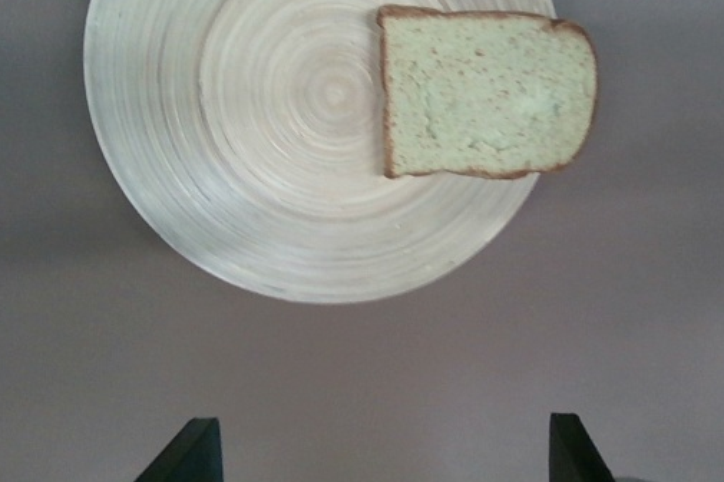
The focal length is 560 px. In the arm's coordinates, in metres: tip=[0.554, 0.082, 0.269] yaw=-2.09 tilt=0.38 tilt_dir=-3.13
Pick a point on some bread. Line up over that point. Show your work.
Bread: pixel (489, 93)
Going straight down, the gripper lands at: (333, 155)
Error right in the picture ≈ 0.105 m
Error up in the picture ≈ 0.046 m
Picture right, in the arm's axes = (cos(yaw), sin(yaw)) = (cos(-2.09), sin(-2.09)) = (-0.496, -0.868)
Picture up, in the arm's axes = (-sin(yaw), cos(yaw)) = (0.868, -0.496)
Move = error right * picture right + error up * picture up = 0.105 * (-0.496, -0.868) + 0.046 * (0.868, -0.496) = (-0.012, -0.114) m
Target = tip + move = (0.554, 0.082) + (-0.012, -0.114) = (0.542, -0.032) m
Length of the move = sqrt((-0.012)^2 + (-0.114)^2) = 0.115 m
Lined up before moving (within 0.02 m)? 0.115 >= 0.02, so no
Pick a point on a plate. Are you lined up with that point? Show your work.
Plate: pixel (283, 138)
Going straight down, the gripper lands at: (333, 155)
Error right in the picture ≈ -0.034 m
Error up in the picture ≈ 0.015 m
Picture right, in the arm's axes = (cos(yaw), sin(yaw)) = (cos(-2.09), sin(-2.09)) = (-0.496, -0.868)
Picture up, in the arm's axes = (-sin(yaw), cos(yaw)) = (0.868, -0.496)
Move = error right * picture right + error up * picture up = -0.034 * (-0.496, -0.868) + 0.015 * (0.868, -0.496) = (0.030, 0.022) m
Target = tip + move = (0.554, 0.082) + (0.030, 0.022) = (0.584, 0.104) m
Length of the move = sqrt(0.030^2 + 0.022^2) = 0.037 m
Lined up (within 0.02 m)? 0.037 >= 0.02, so no
